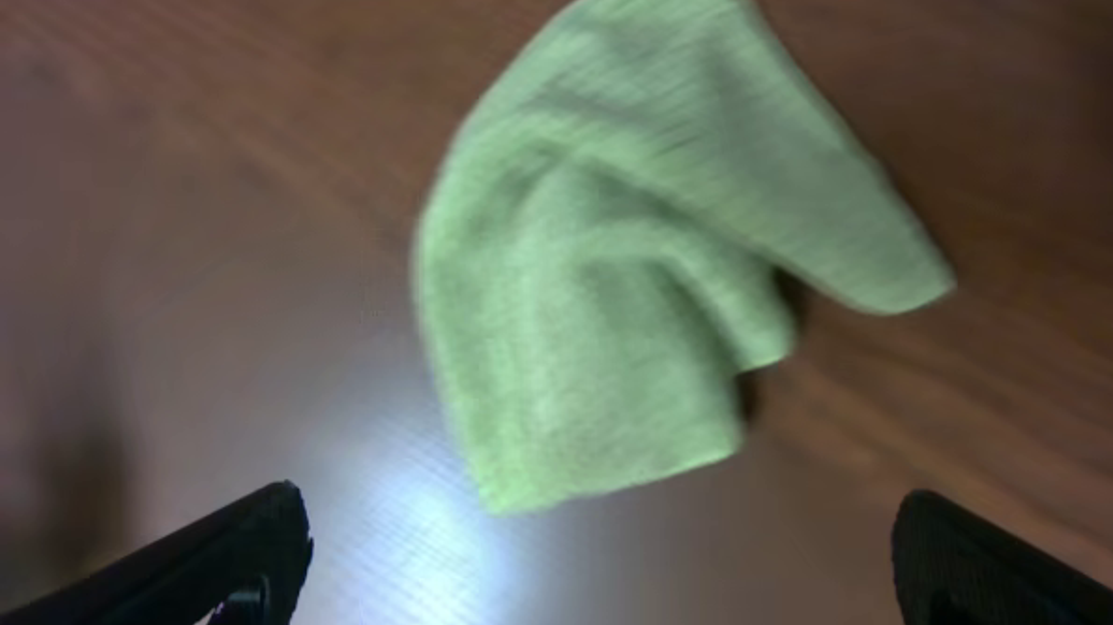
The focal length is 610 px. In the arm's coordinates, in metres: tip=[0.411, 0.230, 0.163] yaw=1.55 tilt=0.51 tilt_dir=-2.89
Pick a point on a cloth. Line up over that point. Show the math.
Cloth: pixel (659, 173)
Going straight down, the gripper lands at: (652, 420)
Error right in the picture ≈ 0.004 m
Error up in the picture ≈ 0.098 m
Picture right, in the arm's axes = (cos(yaw), sin(yaw)) = (cos(1.55), sin(1.55)) = (0.021, 1.000)
Picture up, in the arm's axes = (-sin(yaw), cos(yaw)) = (-1.000, 0.021)
Move = error right × picture right + error up × picture up = 0.004 × (0.021, 1.000) + 0.098 × (-1.000, 0.021) = (-0.098, 0.006) m
Target = tip + move = (0.411, 0.230) + (-0.098, 0.006) = (0.313, 0.236) m
Length of the move = √((-0.098)² + 0.006²) = 0.098 m
Lined up before the move (within 0.02 m)? 0.098 ≥ 0.02, so no
